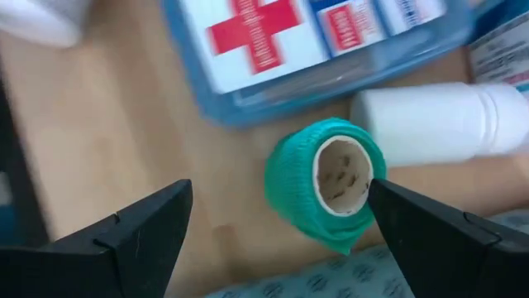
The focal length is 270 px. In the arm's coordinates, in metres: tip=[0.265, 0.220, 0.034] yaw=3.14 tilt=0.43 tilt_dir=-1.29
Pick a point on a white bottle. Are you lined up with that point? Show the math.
White bottle: at (438, 123)
Where the gripper would land: (289, 194)
Error right in the picture ~ 0.069 m
Error up in the picture ~ 0.031 m
Picture right, in the arm's axes = (cos(yaw), sin(yaw)) = (cos(3.14), sin(3.14)) = (-1.000, 0.002)
Picture up, in the arm's axes = (-sin(yaw), cos(yaw)) = (-0.002, -1.000)
Move = error right * picture right + error up * picture up = 0.069 * (-1.000, 0.002) + 0.031 * (-0.002, -1.000) = (-0.069, -0.031) m
Goal = tip + move = (0.265, 0.220) + (-0.069, -0.031) = (0.196, 0.189) m
Length of the move = sqrt((-0.069)**2 + (-0.031)**2) = 0.076 m
Lined up (within 0.02 m)? 0.076 >= 0.02, so no
